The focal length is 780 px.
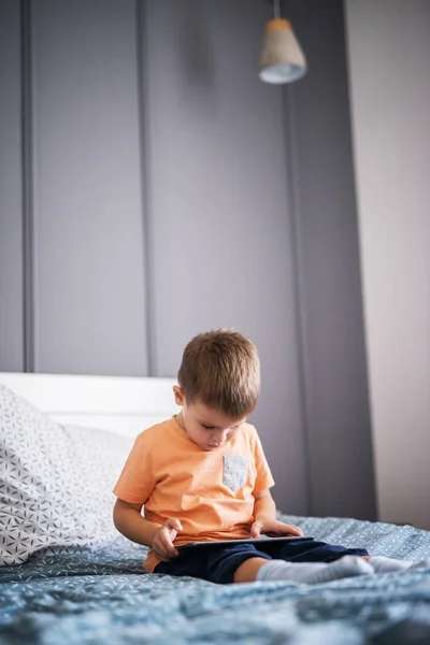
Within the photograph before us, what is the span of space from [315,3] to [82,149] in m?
1.51

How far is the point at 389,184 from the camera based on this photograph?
11.1 feet

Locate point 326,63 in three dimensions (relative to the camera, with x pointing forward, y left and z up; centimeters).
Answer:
(360, -51, 119)

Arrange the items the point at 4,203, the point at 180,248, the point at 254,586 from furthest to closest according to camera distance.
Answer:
the point at 180,248
the point at 4,203
the point at 254,586

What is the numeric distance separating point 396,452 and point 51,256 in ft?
5.37

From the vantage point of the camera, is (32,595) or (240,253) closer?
(32,595)

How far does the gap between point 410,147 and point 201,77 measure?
0.93 m

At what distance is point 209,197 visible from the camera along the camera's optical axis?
326cm

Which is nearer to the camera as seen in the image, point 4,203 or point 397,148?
point 4,203

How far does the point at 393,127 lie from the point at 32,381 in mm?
1932

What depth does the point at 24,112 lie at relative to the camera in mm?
2699

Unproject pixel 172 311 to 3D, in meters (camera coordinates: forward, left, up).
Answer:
(3.07, 0.17, 0.04)

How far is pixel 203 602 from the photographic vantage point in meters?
1.04

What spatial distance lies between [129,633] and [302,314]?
8.85 feet

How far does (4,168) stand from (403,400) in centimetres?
184

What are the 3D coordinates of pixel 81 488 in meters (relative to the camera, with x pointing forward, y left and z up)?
(1.98, 0.34, -0.42)

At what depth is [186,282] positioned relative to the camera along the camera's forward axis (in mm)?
3131

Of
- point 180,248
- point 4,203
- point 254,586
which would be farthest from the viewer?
point 180,248

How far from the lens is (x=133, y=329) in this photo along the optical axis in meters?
2.92

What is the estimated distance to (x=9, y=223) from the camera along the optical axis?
2621 millimetres

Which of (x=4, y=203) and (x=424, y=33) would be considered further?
(x=424, y=33)

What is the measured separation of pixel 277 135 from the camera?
3.55 metres

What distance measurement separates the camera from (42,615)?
1.05 metres
